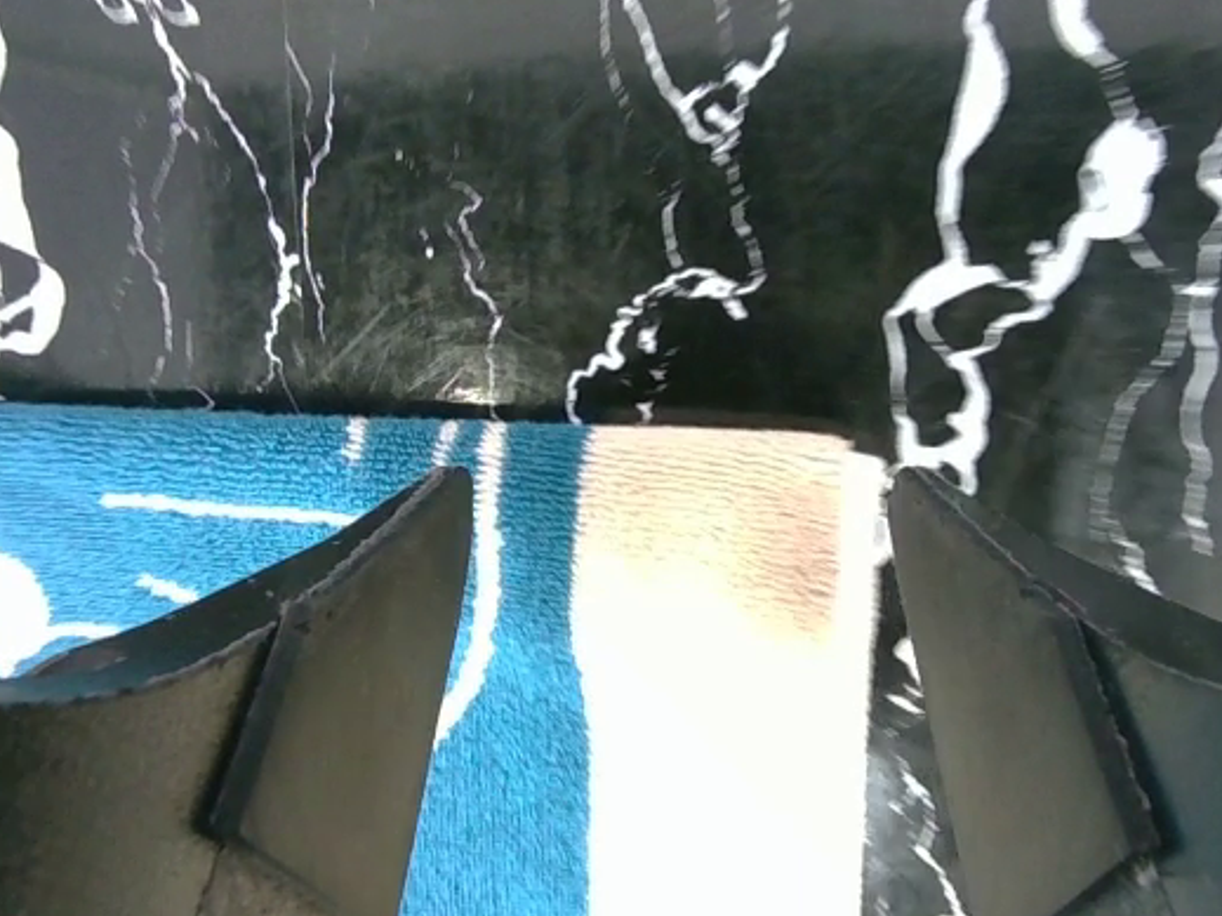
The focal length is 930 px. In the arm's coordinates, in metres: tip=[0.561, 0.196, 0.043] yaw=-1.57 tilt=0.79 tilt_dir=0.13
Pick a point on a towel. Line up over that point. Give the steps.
Towel: pixel (651, 738)
Spot straight below the gripper: (692, 470)
Gap right in the picture ≈ -0.009 m
Gap up in the picture ≈ -0.053 m
Picture right, in the arm's axes = (cos(yaw), sin(yaw)) = (cos(-1.57), sin(-1.57)) = (0.001, -1.000)
Picture up, in the arm's axes = (-sin(yaw), cos(yaw)) = (1.000, 0.001)
Move = gap right * picture right + gap up * picture up = -0.009 * (0.001, -1.000) + (-0.053) * (1.000, 0.001) = (-0.053, 0.009) m
Goal = tip + move = (0.561, 0.196) + (-0.053, 0.009) = (0.508, 0.205) m
Length of the move = sqrt((-0.053)^2 + 0.009^2) = 0.054 m
Lined up before moving (within 0.02 m)? 0.054 >= 0.02, so no
